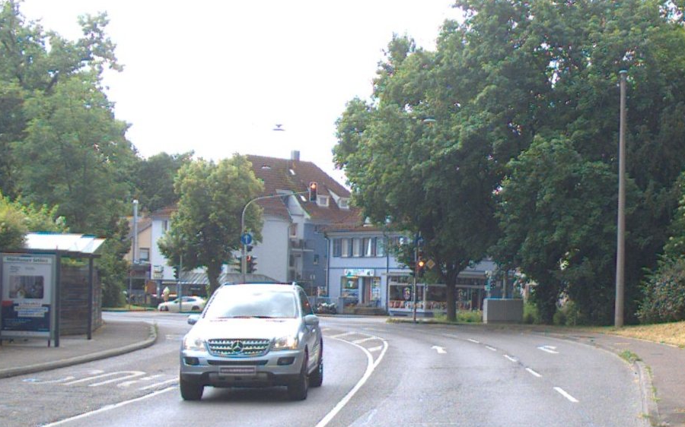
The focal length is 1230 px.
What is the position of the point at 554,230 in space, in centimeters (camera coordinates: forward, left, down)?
(5104, -885, 66)

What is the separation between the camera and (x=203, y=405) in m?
18.1

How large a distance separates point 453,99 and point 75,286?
28933 millimetres

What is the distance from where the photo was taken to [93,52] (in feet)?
172

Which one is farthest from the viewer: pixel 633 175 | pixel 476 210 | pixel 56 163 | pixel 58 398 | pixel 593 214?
pixel 476 210

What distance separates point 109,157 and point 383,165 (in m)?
20.1

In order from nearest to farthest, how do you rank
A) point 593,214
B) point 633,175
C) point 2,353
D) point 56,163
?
point 2,353, point 56,163, point 593,214, point 633,175

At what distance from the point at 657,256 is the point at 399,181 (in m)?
15.5

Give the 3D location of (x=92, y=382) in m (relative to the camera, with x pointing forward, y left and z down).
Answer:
(22.15, 4.38, 2.86)

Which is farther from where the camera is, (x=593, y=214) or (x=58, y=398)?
(x=593, y=214)

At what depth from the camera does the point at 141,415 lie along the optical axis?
1670 centimetres

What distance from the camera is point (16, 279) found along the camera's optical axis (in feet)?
103

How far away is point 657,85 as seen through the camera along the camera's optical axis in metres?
52.9

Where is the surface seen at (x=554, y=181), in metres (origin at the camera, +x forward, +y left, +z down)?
(49.68, -8.62, -1.25)

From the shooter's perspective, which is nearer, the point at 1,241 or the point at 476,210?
the point at 1,241

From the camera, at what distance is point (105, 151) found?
43508 millimetres

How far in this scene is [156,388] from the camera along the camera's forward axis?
70.7ft

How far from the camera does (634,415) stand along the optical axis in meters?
16.1

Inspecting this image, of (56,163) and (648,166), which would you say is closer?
(56,163)

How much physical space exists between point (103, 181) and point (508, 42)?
70.7 ft

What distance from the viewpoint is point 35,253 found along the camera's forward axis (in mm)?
31371

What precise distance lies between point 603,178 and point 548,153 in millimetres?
2605

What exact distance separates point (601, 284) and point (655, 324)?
6327 millimetres
